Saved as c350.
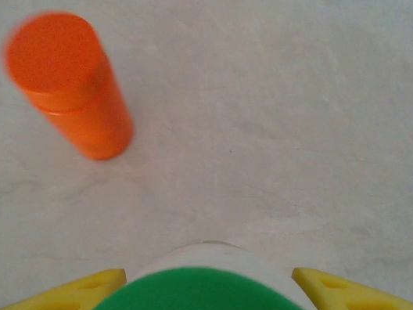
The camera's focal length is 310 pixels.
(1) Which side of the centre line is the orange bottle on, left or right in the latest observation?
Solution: Left
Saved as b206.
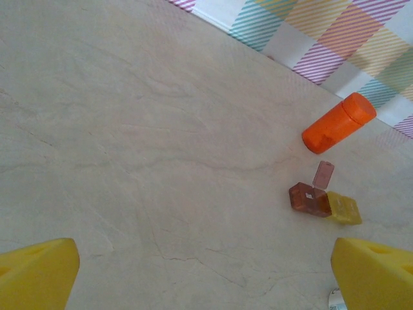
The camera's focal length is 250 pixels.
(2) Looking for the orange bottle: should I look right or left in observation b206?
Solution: Right
